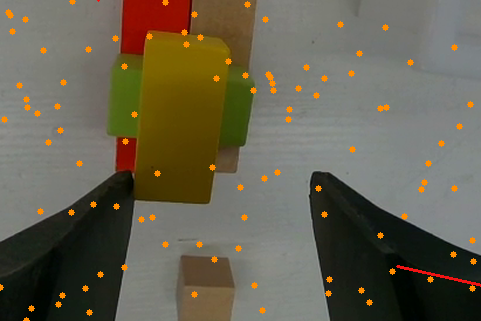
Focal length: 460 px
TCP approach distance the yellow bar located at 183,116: 0.7 cm
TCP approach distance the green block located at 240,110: 2.6 cm
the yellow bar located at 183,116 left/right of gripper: left
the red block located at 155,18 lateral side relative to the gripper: left
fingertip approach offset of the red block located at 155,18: 5.7 cm
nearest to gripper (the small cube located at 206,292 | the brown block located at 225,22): the brown block
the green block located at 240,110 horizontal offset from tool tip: 0.5 cm to the right
